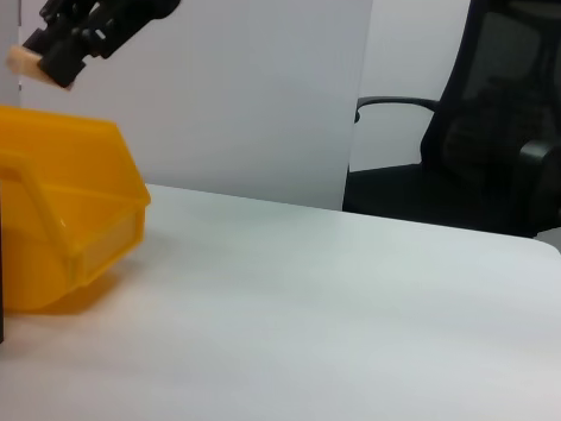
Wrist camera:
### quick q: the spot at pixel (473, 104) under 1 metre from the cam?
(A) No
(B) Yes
(A) No

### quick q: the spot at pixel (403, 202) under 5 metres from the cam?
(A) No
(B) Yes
(B) Yes

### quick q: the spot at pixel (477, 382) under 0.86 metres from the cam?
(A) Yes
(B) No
(A) Yes

